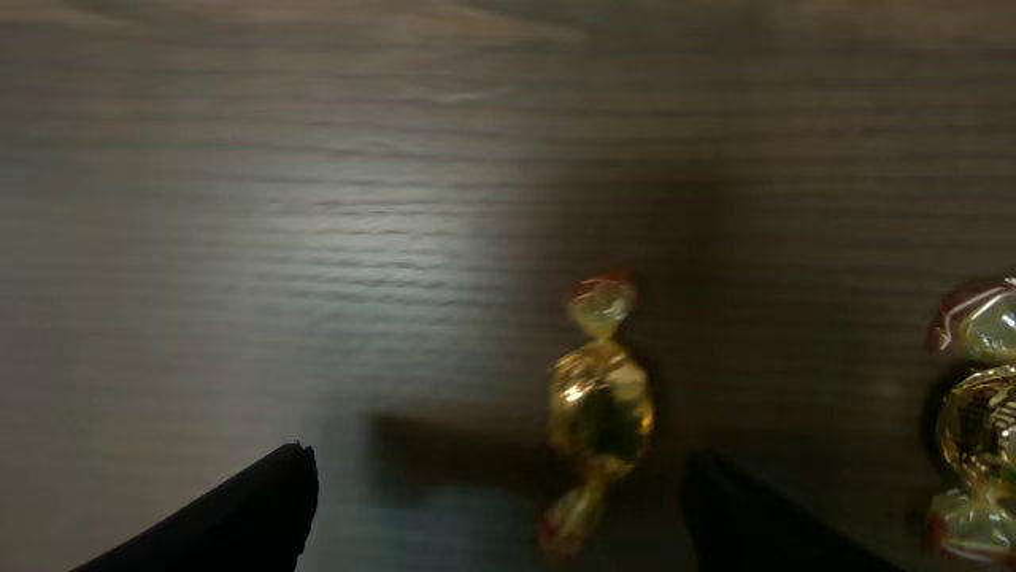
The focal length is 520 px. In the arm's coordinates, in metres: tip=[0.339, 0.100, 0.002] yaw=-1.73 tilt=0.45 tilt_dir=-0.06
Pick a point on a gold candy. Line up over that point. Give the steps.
Gold candy: at (599, 404)
Spot straight below the gripper: (510, 426)
Offset right in the picture ≈ 0.018 m
Offset up in the picture ≈ 0.007 m
Picture right, in the arm's axes = (cos(yaw), sin(yaw)) = (cos(-1.73), sin(-1.73)) = (-0.159, -0.987)
Picture up, in the arm's axes = (-sin(yaw), cos(yaw)) = (0.987, -0.159)
Move = offset right · picture right + offset up · picture up = 0.018 · (-0.159, -0.987) + 0.007 · (0.987, -0.159) = (0.004, -0.019) m
Goal = tip + move = (0.339, 0.100) + (0.004, -0.019) = (0.343, 0.081) m
Length of the move = √(0.004² + (-0.019)²) = 0.019 m
Lined up before the move (within 0.02 m)? 0.019 < 0.02, so yes
